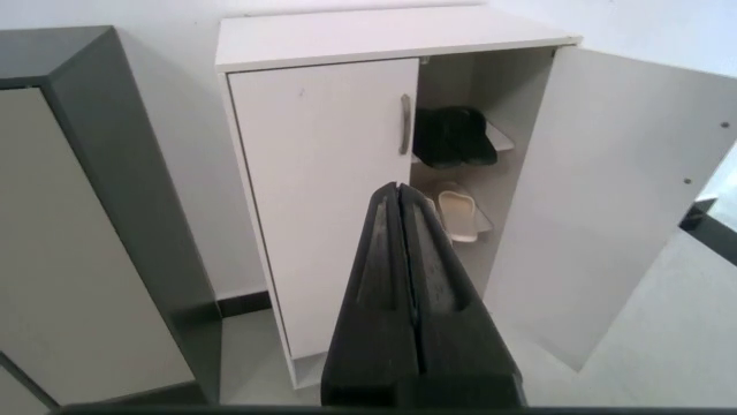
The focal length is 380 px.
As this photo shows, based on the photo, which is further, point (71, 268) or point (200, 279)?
point (200, 279)

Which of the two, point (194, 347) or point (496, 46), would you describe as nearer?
point (496, 46)

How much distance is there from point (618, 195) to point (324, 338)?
64.1cm

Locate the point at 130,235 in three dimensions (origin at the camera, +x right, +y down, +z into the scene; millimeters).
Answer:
(-364, 33, 572)

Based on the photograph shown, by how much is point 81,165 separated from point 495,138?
27.35 inches

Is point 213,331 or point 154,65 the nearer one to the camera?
point 154,65

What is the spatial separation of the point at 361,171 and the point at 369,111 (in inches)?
3.90

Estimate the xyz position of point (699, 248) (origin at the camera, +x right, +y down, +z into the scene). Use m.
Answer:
(1.316, 0.136, 1.484)

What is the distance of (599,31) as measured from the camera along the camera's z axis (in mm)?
908

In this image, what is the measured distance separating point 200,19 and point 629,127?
73.8 cm

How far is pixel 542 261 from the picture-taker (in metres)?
0.777

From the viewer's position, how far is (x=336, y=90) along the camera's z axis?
509 mm

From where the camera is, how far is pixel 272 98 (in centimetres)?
49.1

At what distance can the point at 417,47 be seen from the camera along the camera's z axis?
20.10 inches

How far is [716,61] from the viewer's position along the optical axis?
3.470 feet

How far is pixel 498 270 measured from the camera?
885mm

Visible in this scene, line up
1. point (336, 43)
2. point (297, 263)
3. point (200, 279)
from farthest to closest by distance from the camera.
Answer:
point (200, 279), point (297, 263), point (336, 43)

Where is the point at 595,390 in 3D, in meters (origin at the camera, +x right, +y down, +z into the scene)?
(0.656, 0.508, 1.077)

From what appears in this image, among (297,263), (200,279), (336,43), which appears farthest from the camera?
(200,279)

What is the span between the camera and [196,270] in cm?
91.2

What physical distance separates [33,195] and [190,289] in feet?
1.316

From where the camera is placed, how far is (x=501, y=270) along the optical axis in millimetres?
875

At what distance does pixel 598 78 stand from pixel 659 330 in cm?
105.3
